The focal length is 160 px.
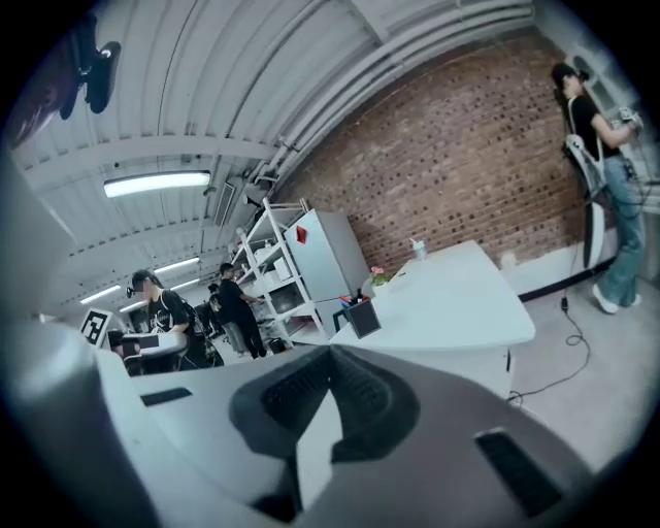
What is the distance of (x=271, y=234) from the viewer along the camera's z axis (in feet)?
8.148

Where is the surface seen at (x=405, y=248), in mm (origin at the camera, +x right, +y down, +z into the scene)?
(786, -174, 1538)

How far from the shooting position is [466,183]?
1.024m

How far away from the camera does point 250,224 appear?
321.9 centimetres

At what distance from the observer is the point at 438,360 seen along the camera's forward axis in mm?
290

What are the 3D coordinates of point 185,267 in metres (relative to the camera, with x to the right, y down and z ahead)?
(-4.554, 0.095, 3.838)

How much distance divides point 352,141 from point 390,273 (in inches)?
63.24

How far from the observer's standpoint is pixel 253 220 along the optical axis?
3.076 metres

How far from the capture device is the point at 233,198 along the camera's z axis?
2270 millimetres

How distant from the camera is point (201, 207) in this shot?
2244 mm

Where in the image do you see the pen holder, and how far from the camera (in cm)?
[364,318], 50.1 cm

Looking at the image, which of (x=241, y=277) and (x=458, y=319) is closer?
(x=458, y=319)

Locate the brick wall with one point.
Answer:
(538, 155)

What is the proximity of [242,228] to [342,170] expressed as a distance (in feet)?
6.304

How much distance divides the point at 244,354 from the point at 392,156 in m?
3.887

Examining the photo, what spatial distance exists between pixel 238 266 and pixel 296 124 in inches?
116.47

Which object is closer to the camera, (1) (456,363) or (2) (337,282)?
(1) (456,363)

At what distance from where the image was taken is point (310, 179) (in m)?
2.042

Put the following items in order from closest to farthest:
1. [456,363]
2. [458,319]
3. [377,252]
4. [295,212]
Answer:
[456,363], [458,319], [377,252], [295,212]
